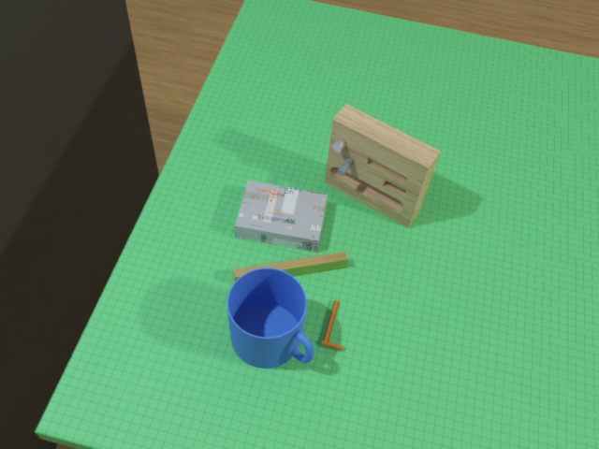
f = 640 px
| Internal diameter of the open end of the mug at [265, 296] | 3.6 inches |
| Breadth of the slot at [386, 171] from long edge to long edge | 0.6 inches |
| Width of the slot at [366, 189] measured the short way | 1.1 inches |
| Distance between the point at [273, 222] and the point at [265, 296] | 4.5 inches |
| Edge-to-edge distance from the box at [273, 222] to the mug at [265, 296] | 3.7 inches |
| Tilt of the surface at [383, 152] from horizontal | 90 deg |
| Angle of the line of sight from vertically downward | 35 deg |
